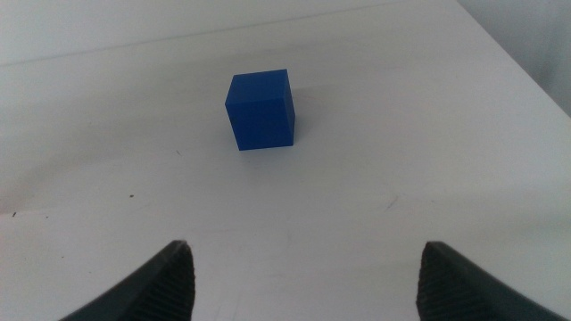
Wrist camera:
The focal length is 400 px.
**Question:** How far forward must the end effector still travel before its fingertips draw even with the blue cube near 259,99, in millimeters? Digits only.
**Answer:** 230

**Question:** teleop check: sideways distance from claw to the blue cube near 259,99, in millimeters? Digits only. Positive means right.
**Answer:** -28

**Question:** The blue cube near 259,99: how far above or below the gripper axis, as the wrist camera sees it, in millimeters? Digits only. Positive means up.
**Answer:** 6

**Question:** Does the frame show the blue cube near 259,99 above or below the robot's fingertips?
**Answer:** above

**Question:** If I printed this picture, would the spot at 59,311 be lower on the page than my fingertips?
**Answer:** yes

